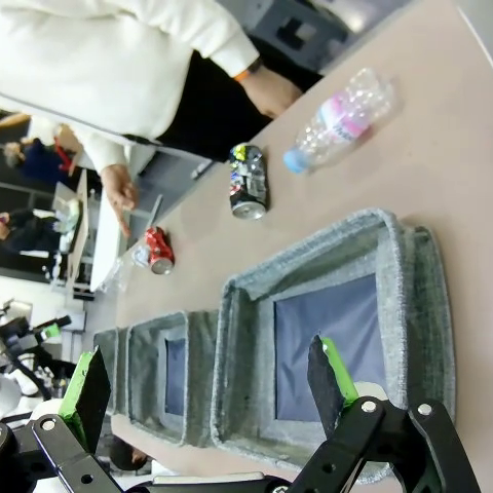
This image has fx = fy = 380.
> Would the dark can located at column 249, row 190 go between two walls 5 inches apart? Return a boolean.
True
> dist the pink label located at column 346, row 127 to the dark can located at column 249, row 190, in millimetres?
Estimated: 195 millimetres.
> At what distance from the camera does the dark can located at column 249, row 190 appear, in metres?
0.544 metres from the camera.
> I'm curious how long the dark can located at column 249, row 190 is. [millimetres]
It's 119 millimetres long.
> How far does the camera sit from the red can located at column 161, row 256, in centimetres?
85.9 centimetres.
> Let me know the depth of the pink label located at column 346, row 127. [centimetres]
The depth is 37.5 centimetres.
